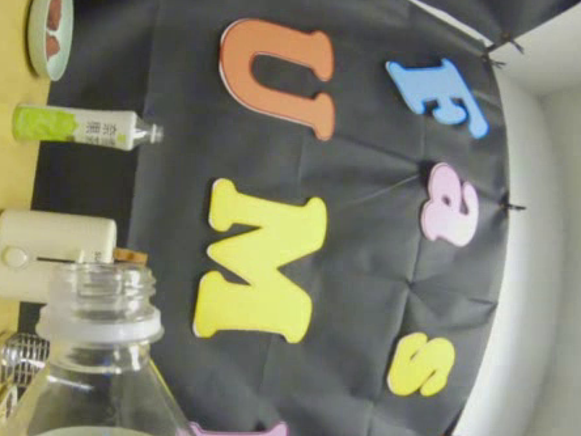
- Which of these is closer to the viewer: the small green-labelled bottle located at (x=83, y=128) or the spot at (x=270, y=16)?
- The nearer one is the small green-labelled bottle located at (x=83, y=128).
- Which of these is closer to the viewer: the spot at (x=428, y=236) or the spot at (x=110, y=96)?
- The nearer one is the spot at (x=110, y=96).
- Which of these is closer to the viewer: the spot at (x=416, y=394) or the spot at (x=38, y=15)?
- The nearer one is the spot at (x=38, y=15).
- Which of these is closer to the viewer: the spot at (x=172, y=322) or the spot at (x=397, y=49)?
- The nearer one is the spot at (x=172, y=322).
